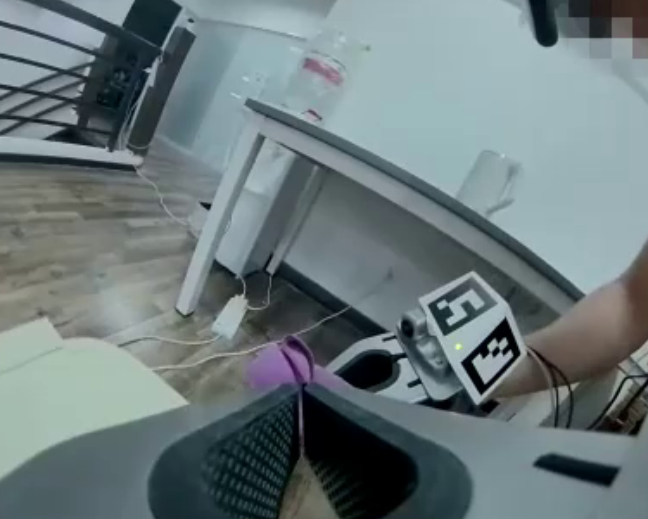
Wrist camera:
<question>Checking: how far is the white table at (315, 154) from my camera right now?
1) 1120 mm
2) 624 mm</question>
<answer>2) 624 mm</answer>
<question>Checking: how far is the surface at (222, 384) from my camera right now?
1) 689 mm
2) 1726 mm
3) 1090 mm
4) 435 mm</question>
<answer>1) 689 mm</answer>
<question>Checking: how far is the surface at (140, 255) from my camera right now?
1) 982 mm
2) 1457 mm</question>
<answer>1) 982 mm</answer>
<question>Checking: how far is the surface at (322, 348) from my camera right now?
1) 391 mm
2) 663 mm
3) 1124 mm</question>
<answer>3) 1124 mm</answer>
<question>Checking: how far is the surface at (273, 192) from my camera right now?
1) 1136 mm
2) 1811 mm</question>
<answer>1) 1136 mm</answer>
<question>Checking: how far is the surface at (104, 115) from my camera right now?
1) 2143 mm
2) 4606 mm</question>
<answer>1) 2143 mm</answer>
